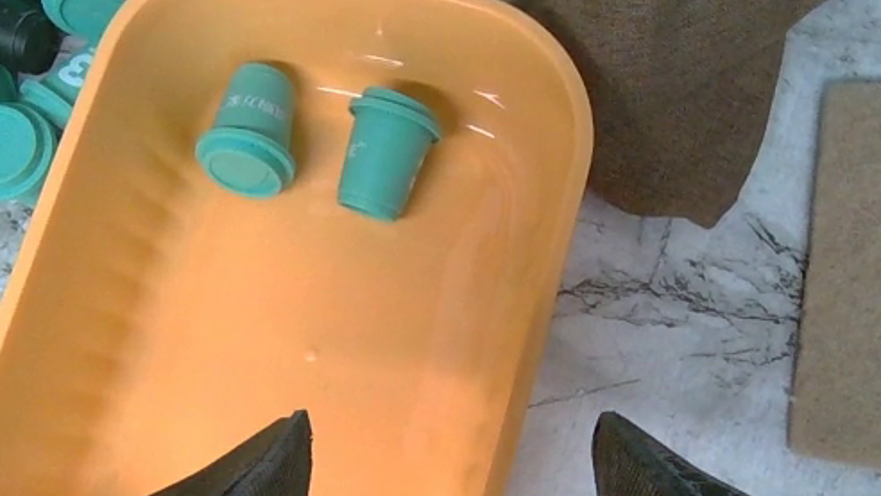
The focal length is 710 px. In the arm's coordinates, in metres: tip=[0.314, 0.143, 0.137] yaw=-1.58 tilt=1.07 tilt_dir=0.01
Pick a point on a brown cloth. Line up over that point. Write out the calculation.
Brown cloth: pixel (670, 11)
Where the gripper would land: (460, 460)
Offset right in the image ≈ 0.069 m
Offset up in the image ≈ 0.136 m
Image right, in the arm's axes = (cos(yaw), sin(yaw)) = (cos(-1.58), sin(-1.58)) = (-0.009, -1.000)
Image up, in the arm's axes = (-sin(yaw), cos(yaw)) = (1.000, -0.009)
Move = offset right × image right + offset up × image up = 0.069 × (-0.009, -1.000) + 0.136 × (1.000, -0.009) = (0.135, -0.070) m
New position = tip + move = (0.314, 0.143) + (0.135, -0.070) = (0.449, 0.073) m
Distance to move = √(0.135² + (-0.070)²) = 0.152 m
Lined up before moving (within 0.02 m)? 0.152 ≥ 0.02, so no
